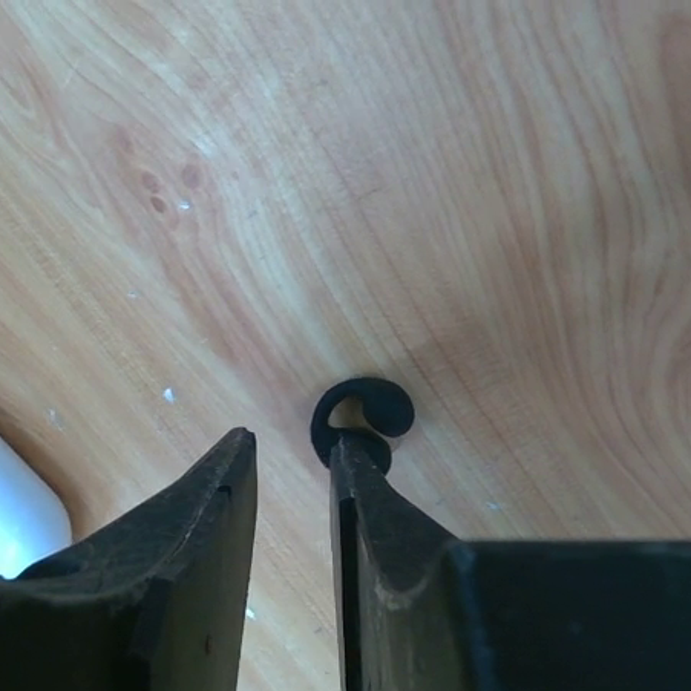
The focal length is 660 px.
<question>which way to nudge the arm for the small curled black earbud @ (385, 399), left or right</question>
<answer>Right.</answer>
